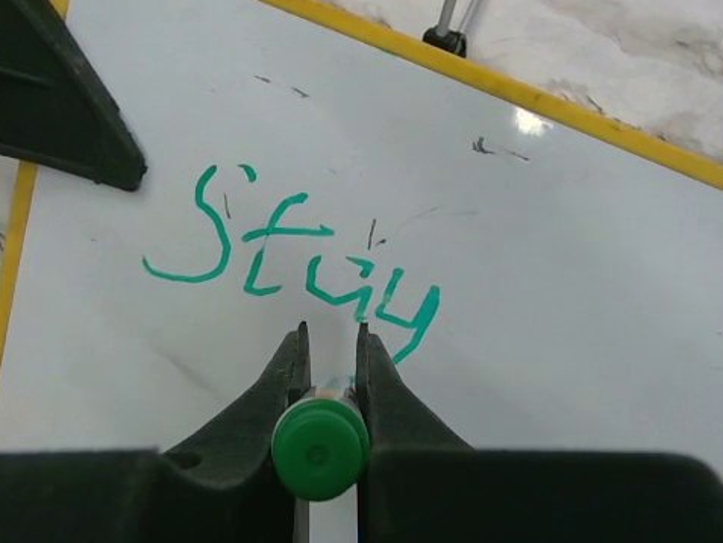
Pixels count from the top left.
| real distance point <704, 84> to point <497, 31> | 10.3 cm |
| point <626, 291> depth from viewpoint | 17.3 cm |
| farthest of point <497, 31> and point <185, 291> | Point <497, 31> |
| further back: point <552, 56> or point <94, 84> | Point <552, 56> |
